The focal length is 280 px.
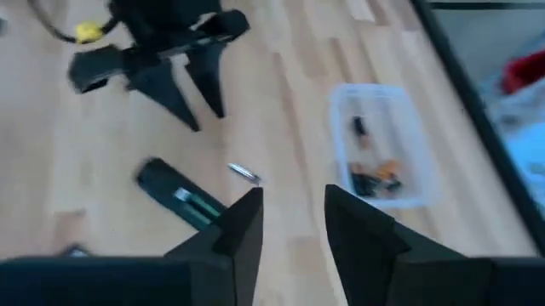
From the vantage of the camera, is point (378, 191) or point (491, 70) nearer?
point (378, 191)

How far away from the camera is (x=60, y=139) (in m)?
0.344

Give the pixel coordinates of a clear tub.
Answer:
[380,145]

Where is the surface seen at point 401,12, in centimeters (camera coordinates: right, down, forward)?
(26.3, -28.4, 55.3)

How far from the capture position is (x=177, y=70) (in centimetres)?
41.6

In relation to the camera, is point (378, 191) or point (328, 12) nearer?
point (378, 191)

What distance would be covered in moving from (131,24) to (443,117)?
18.51 inches

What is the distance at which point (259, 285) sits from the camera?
32.0 centimetres

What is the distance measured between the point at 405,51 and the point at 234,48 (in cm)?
31.6

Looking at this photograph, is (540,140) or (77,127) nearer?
(77,127)

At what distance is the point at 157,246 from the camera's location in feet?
1.044

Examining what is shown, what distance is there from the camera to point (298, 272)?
0.333m

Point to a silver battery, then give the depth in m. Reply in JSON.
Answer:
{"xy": [244, 173], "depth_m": 0.369}

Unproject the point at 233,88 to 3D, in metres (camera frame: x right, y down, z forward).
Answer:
(-0.057, -0.098, 0.419)

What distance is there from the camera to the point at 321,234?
1.164ft

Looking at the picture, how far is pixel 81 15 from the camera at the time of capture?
42.4 centimetres

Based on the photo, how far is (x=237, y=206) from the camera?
83 mm

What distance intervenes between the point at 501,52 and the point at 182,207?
2.334m

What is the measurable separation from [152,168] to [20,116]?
0.601 feet
